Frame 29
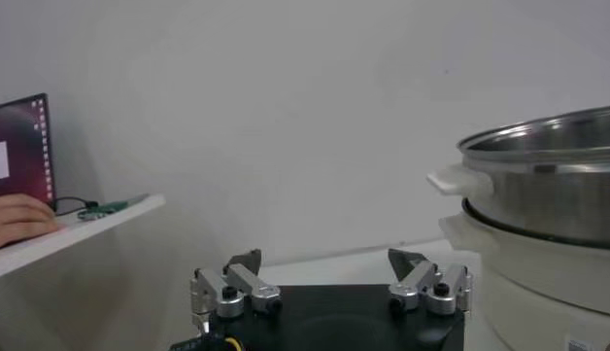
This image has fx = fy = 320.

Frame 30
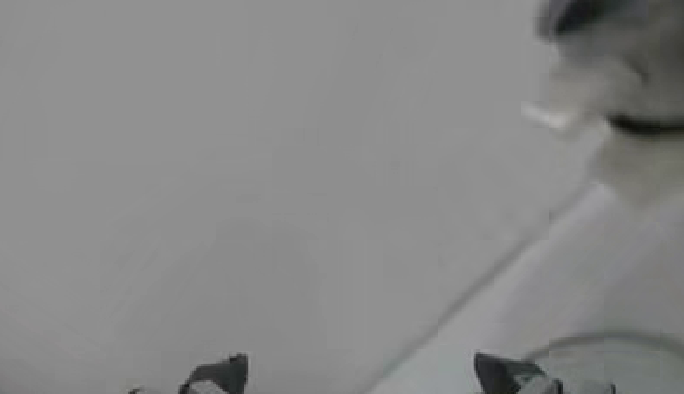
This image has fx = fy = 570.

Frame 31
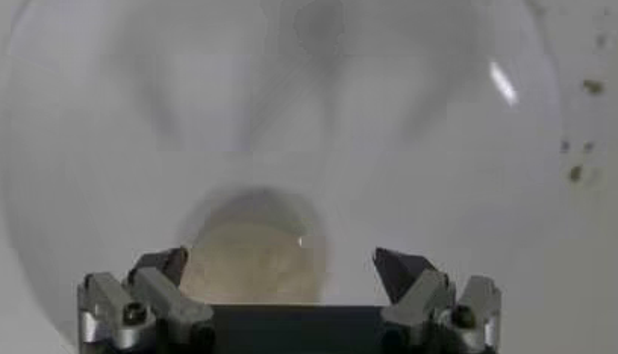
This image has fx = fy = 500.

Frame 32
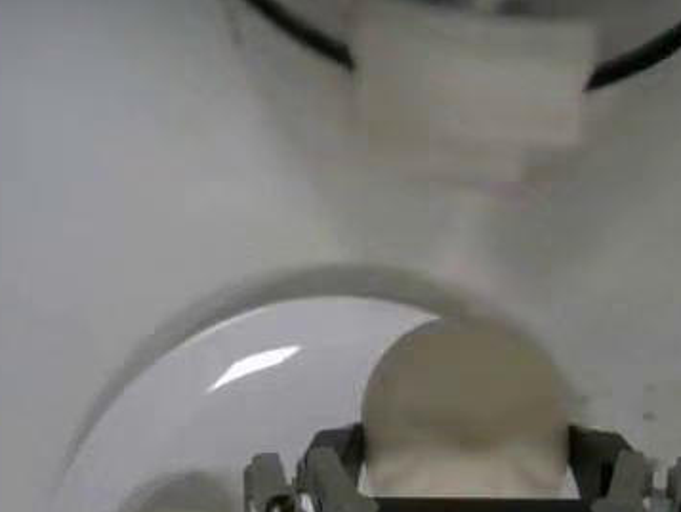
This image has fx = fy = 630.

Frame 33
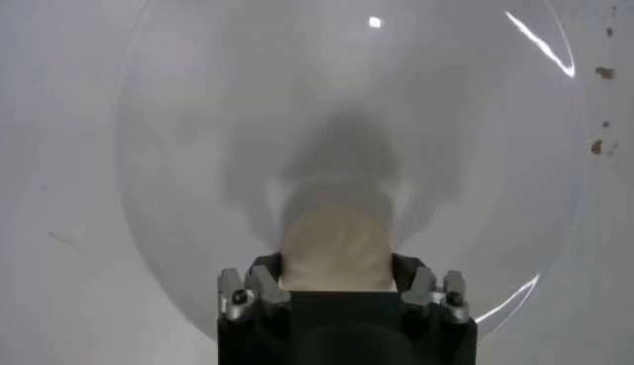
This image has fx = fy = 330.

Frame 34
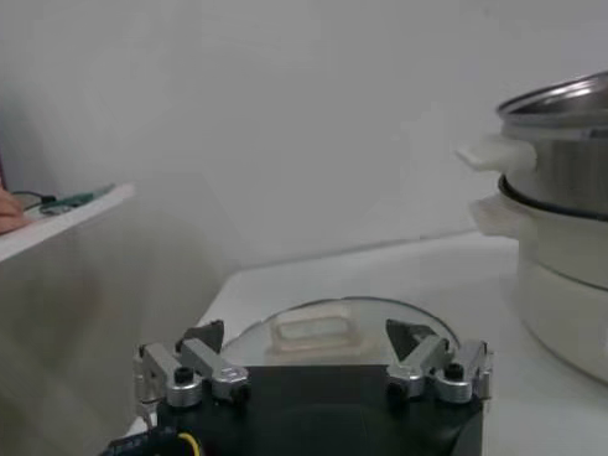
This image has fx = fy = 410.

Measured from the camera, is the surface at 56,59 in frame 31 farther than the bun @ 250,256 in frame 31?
no

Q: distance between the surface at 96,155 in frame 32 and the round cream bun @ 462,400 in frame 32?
30.6cm

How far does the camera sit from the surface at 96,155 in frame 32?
42.4cm

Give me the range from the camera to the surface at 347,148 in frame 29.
64.6cm

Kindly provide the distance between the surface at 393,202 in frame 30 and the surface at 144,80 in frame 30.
30.8cm

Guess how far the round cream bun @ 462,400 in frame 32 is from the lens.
21.7cm

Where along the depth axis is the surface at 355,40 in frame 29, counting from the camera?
61.1cm

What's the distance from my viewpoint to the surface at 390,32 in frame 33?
22.9cm

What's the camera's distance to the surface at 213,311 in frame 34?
62.1cm

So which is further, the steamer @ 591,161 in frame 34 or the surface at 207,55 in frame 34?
the surface at 207,55 in frame 34

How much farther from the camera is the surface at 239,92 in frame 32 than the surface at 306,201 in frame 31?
12.5cm

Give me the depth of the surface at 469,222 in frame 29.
33.9cm

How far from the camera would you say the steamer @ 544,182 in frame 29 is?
24.0cm

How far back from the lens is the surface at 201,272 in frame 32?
40.5cm

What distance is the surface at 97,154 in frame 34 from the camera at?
73.4cm

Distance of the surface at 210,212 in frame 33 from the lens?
23.4cm

